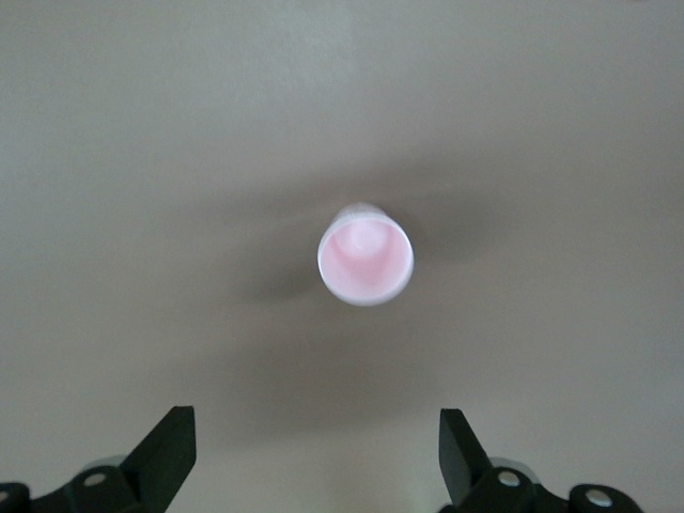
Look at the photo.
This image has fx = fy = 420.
### Can you tell how far pixel (643,172) is from the camera? Tell me briefly.
Looking through the camera, pixel (643,172) is about 15.7 inches away.

### Please estimate how far pixel (529,161) lies from pixel (310,227). Answer in a sentence.
Taking depth into account, pixel (529,161) and pixel (310,227) are 8.6 inches apart.

### Guess how far pixel (310,227) is from the lens. Tell me briefly.
The photo places pixel (310,227) at a depth of 15.9 inches.

### Am I right that pixel (337,238) is closer to the camera than pixel (203,446), or not?
yes

### Please give distance of pixel (326,39) from pixel (581,188). Tell me briefly.
From pixel (326,39) to pixel (581,188) it is 11.0 inches.

